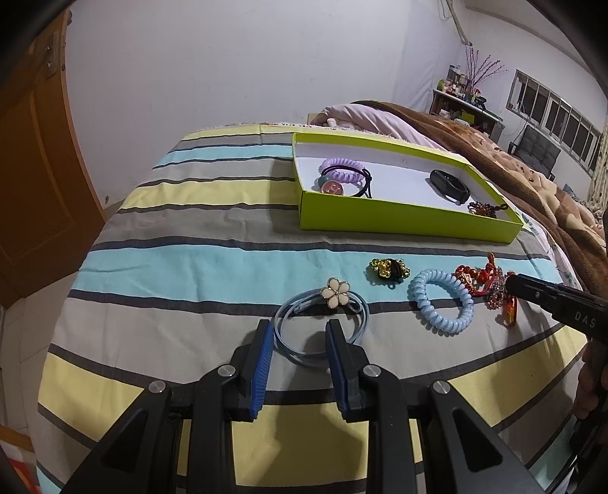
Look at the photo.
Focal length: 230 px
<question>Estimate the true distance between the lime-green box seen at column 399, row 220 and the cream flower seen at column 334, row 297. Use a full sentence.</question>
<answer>The Euclidean distance from the lime-green box seen at column 399, row 220 to the cream flower seen at column 334, row 297 measures 94 mm.</answer>
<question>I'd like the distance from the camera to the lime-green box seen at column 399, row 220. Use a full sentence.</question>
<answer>The lime-green box seen at column 399, row 220 sits 177 mm from the camera.</answer>
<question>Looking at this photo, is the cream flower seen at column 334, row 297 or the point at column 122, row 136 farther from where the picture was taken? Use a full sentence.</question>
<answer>Comparing the cream flower seen at column 334, row 297 with the point at column 122, row 136, the object at greater depth is the point at column 122, row 136.</answer>
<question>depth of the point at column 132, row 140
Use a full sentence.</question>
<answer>The depth of the point at column 132, row 140 is 779 mm.</answer>
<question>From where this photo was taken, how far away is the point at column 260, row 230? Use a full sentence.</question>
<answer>The point at column 260, row 230 appears at a camera distance of 179 mm.</answer>
